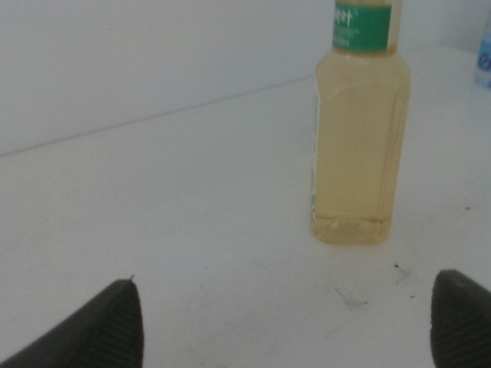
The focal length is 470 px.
remaining stroke from the jaw tips to the bottle at (361, 69):
19.4 cm
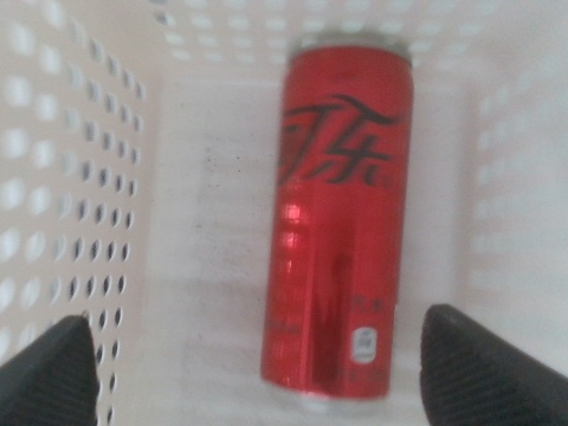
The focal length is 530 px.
remaining stroke from the jaw tips to the red can at (349, 86):
11.7 cm
